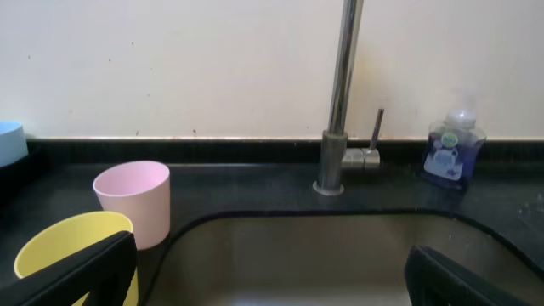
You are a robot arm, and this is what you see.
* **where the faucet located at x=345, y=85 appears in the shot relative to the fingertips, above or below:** above
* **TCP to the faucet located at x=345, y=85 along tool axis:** 11.7 in
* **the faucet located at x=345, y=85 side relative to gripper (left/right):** right
